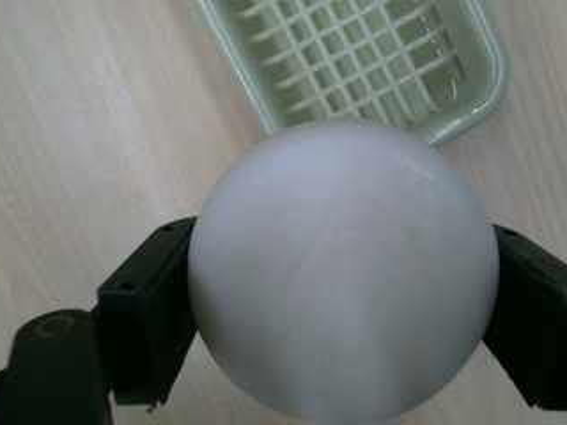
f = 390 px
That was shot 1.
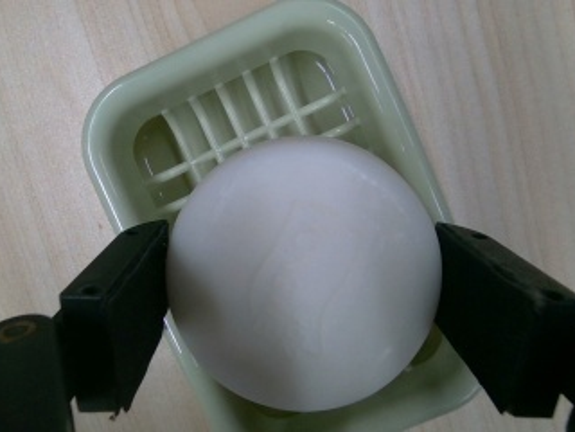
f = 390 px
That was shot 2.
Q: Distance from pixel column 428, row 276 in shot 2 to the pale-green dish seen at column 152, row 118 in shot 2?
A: Approx. 8.2 cm
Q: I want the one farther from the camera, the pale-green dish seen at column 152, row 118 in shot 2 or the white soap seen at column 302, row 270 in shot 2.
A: The pale-green dish
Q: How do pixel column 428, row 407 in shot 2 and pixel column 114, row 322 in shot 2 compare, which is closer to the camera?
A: Pixel column 114, row 322 in shot 2
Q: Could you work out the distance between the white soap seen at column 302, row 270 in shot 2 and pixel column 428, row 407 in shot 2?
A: Approx. 7.1 cm
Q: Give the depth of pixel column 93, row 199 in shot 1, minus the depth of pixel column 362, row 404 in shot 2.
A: 5.0 cm
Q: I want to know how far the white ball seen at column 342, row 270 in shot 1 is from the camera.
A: Approx. 6.8 cm
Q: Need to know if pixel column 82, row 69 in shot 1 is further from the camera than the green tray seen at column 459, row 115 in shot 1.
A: Yes
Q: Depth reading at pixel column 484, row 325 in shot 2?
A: Approx. 7.7 cm
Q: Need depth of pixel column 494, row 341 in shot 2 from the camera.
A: Approx. 7.4 cm
